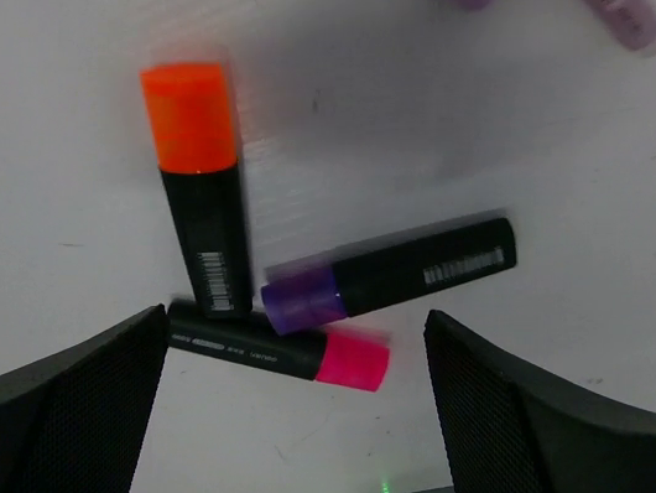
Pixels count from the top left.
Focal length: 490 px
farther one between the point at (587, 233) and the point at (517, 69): The point at (587, 233)
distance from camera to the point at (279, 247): 199 mm
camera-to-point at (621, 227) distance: 199 mm
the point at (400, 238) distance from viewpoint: 198 mm
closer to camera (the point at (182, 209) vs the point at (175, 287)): The point at (182, 209)
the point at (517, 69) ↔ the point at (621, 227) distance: 85 mm
